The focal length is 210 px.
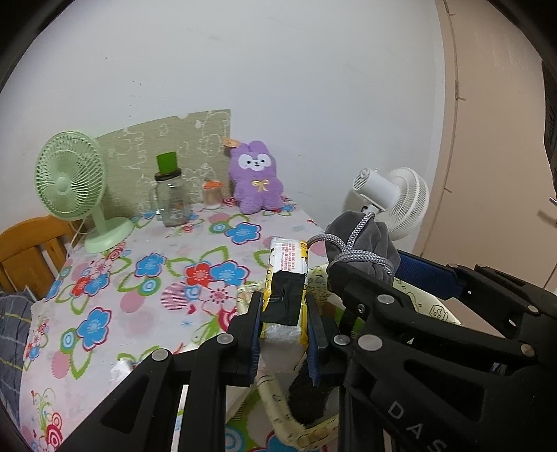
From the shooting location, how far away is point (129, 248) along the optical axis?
432 mm

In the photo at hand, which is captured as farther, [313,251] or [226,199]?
[226,199]

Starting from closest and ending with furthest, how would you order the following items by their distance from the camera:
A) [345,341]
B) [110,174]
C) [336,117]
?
[345,341] → [110,174] → [336,117]

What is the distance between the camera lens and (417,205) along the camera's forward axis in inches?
23.37

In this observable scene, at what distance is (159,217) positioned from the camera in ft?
1.866

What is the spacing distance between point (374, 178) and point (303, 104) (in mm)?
340

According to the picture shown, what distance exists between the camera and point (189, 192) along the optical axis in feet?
2.049

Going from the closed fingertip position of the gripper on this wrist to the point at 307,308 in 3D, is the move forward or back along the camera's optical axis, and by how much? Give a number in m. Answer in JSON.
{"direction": "back", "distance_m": 0.026}

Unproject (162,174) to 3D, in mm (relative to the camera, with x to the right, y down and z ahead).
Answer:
(-287, -167, 446)

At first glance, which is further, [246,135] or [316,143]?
[316,143]

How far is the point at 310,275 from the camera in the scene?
0.230 metres

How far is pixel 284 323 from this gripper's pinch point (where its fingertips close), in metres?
0.037

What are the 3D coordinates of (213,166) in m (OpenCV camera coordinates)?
(-0.209, -0.239, 0.614)

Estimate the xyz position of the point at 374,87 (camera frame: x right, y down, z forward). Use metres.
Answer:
(0.366, -0.612, 0.617)

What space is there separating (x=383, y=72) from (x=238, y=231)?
0.844 metres

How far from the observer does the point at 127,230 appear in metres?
0.485

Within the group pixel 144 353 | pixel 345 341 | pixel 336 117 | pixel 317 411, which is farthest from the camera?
pixel 336 117

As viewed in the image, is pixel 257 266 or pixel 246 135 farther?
pixel 246 135

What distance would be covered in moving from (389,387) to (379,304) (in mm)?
37

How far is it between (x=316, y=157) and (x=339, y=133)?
133mm

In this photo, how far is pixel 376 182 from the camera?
0.647 meters

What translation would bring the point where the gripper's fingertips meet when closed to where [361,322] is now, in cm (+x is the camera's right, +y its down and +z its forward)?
(9.0, 5.3, 8.4)

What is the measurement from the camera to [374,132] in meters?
0.733

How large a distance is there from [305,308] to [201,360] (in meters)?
0.058

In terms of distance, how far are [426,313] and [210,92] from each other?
0.699 m

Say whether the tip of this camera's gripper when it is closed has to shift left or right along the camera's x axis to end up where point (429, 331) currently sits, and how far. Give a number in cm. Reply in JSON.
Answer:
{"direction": "right", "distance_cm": 4.6}

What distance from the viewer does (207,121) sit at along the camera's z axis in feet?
1.741
